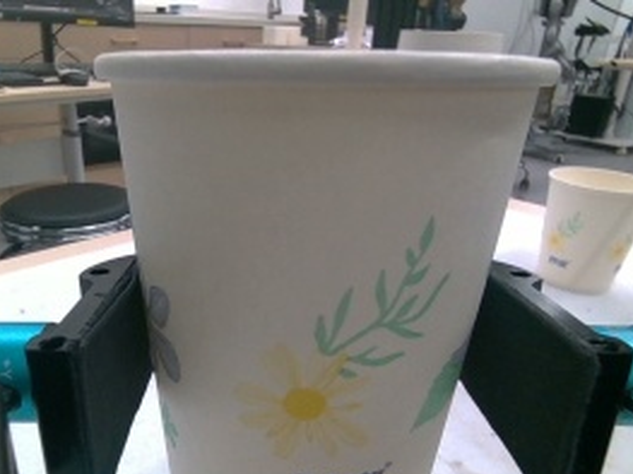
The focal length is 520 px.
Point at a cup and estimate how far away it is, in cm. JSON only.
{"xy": [602, 198], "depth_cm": 35.4}
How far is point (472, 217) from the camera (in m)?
0.073
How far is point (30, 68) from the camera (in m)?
1.540
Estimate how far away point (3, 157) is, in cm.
175.1
